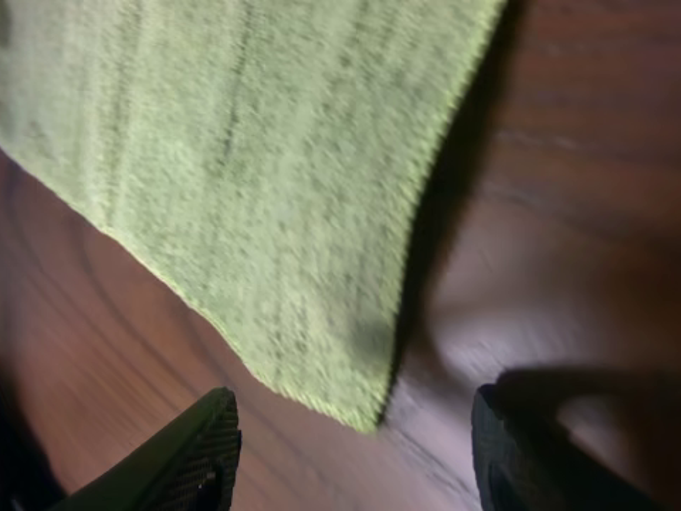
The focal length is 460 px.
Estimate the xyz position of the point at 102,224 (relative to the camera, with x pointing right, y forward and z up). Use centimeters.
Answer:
(-10.1, 19.7, 1.3)

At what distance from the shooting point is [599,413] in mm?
81

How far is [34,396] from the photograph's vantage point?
0.969 ft

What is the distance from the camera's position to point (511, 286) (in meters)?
0.088

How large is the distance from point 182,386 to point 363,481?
8.7cm

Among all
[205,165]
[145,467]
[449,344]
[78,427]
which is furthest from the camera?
[78,427]

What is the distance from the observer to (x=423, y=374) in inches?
4.09

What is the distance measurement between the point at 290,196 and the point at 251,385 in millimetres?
63

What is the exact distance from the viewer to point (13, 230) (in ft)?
0.957

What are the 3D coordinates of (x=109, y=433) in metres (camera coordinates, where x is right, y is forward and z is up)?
(-0.111, 0.223, -0.086)

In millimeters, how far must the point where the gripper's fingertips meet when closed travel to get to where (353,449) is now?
30

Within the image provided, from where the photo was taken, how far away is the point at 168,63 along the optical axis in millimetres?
158

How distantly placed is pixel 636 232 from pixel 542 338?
2.5 centimetres

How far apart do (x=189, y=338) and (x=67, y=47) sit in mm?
146

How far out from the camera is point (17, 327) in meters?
0.304

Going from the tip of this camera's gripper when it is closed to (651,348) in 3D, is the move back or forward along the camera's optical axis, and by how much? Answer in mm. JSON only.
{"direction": "back", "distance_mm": 21}

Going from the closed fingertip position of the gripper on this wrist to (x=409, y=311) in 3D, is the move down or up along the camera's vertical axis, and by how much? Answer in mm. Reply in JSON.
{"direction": "up", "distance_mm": 22}

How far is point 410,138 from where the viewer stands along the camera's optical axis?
0.099m

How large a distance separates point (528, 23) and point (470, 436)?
8.2 cm

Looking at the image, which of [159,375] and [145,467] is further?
[159,375]

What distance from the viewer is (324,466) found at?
0.420ft

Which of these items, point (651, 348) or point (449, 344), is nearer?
point (651, 348)

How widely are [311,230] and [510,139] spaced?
0.053 metres

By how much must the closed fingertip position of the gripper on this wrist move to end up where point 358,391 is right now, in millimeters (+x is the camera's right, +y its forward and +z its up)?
(2, 19, 1)

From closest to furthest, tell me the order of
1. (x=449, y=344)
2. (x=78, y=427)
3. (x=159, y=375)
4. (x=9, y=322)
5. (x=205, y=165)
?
(x=449, y=344), (x=205, y=165), (x=159, y=375), (x=78, y=427), (x=9, y=322)

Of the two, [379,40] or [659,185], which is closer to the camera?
[659,185]

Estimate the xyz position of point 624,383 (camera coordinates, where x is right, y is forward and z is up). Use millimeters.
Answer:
(49, 77, -22)
